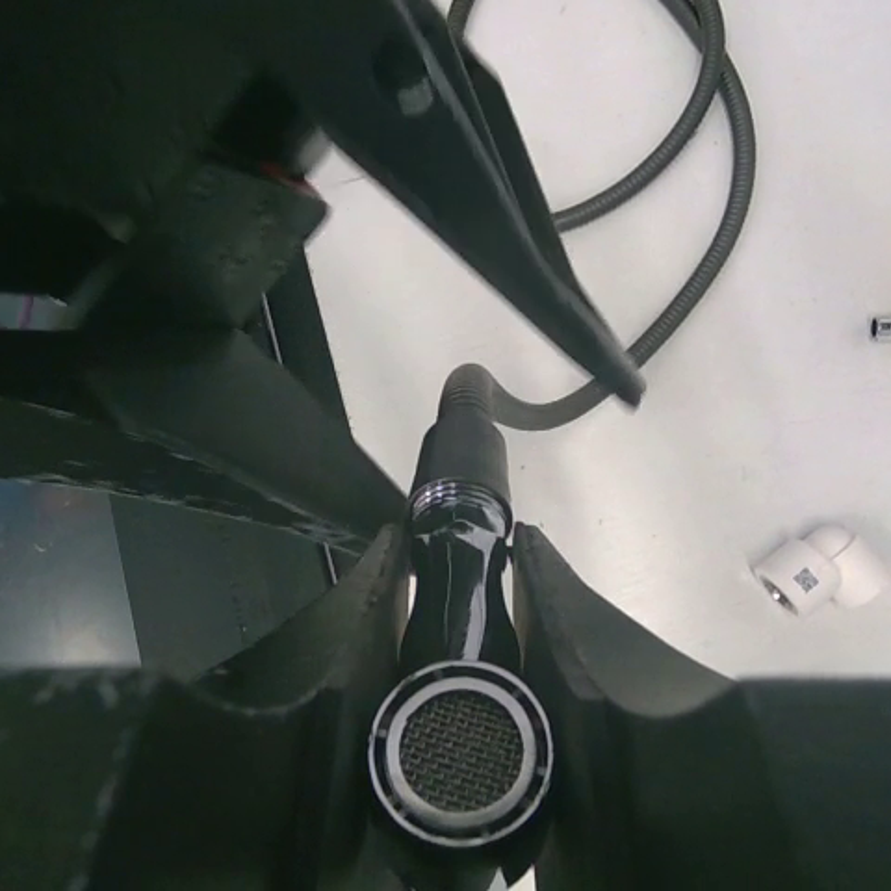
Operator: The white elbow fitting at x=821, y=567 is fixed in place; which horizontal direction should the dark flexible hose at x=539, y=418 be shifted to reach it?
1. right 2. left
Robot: 1
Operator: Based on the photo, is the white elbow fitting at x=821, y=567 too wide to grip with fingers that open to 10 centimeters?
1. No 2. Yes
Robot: 1
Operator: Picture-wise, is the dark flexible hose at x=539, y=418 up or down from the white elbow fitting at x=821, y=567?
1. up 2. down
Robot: 1
